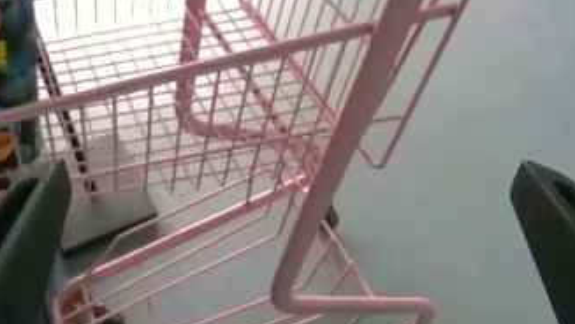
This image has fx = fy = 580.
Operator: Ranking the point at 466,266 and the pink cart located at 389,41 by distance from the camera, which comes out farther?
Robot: The point at 466,266.
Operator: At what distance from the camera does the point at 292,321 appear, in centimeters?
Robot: 108.3 cm.
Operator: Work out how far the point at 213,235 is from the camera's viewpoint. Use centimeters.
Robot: 120.9 cm.
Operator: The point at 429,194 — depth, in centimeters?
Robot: 132.7 cm.
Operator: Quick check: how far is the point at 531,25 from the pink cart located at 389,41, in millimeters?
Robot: 1528 mm.
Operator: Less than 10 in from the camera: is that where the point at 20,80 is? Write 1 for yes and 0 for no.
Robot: 0
